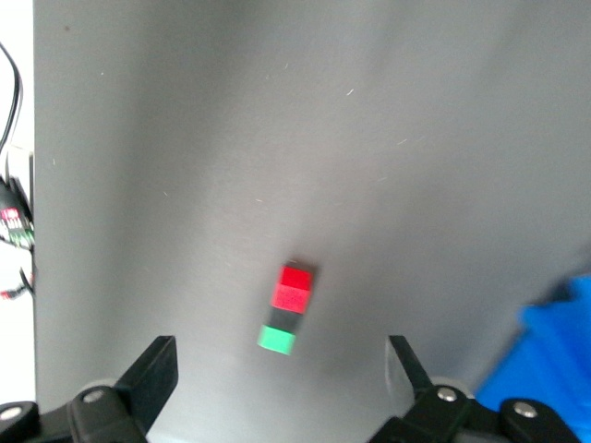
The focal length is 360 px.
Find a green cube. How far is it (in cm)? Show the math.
Pixel: (278, 341)
Edges: (260, 335), (292, 345)
Span in the image = √((292 − 260)² + (345 − 335)²) = 34 px
True span ≈ 3.8 cm
Depth = focal length × true span ÷ span in the image = 360 × 3.8 ÷ 34 = 40.2 cm
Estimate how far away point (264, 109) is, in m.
0.349
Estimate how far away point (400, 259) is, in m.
0.404
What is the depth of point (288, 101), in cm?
34.3
